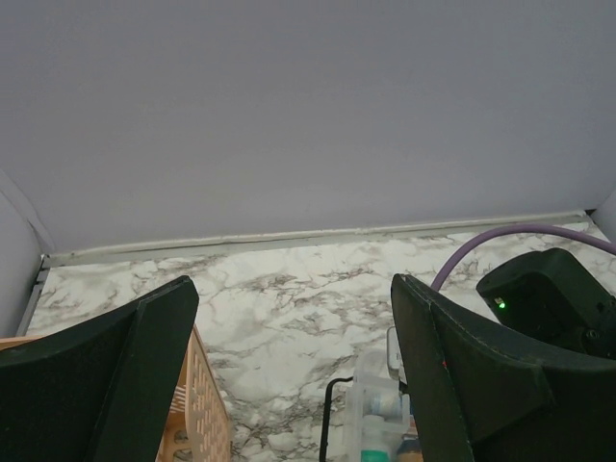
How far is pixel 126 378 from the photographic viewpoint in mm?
92

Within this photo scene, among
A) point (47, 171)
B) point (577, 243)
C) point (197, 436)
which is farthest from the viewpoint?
point (577, 243)

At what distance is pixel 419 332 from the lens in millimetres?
115

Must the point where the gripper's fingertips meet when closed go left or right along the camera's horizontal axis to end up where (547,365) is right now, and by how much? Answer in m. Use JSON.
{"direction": "right", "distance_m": 0.044}

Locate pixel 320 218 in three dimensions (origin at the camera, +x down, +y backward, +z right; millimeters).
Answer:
(-33, -742, 17)

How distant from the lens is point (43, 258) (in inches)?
27.15

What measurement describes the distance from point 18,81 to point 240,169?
0.308 meters

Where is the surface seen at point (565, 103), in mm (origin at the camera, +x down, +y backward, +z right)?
(-222, -625, 426)

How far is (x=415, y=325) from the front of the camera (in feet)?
0.388

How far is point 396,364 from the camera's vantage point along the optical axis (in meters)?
0.304

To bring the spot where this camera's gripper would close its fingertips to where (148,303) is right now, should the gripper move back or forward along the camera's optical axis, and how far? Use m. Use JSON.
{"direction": "back", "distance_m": 0.041}

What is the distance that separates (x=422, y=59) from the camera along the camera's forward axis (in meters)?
0.530

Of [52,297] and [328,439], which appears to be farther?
[52,297]

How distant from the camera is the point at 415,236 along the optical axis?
2.511ft

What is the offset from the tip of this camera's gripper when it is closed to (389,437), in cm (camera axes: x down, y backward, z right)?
(23.6, -32.3, 10.5)

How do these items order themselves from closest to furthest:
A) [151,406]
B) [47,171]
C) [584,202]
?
1. [151,406]
2. [47,171]
3. [584,202]

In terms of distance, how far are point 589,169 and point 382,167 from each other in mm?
447

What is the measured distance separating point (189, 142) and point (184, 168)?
52 mm

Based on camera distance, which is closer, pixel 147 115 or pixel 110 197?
pixel 147 115

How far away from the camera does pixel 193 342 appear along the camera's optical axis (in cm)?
31.9

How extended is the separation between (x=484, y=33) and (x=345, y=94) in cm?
20.7

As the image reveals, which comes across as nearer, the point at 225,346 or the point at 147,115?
the point at 147,115

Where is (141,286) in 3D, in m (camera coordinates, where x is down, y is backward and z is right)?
(0.088, -0.654, -0.295)

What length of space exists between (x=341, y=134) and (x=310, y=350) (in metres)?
0.346

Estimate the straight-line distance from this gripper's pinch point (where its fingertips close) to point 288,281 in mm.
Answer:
532

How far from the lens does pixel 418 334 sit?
11.5 centimetres

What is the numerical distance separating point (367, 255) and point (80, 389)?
2.195 ft
